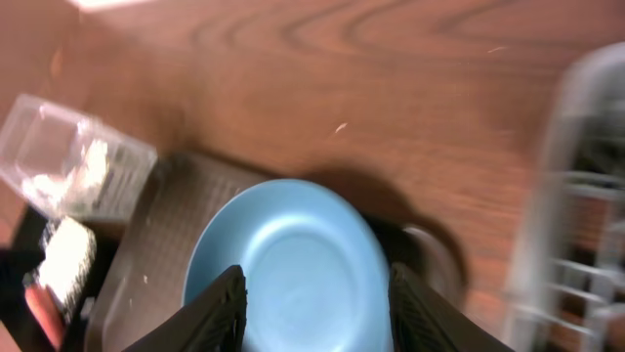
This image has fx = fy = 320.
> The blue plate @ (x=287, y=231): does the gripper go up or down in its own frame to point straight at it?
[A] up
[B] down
B
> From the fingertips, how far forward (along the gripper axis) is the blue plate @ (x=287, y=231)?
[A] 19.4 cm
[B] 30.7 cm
A
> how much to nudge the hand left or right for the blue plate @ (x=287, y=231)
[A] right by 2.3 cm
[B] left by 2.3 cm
B
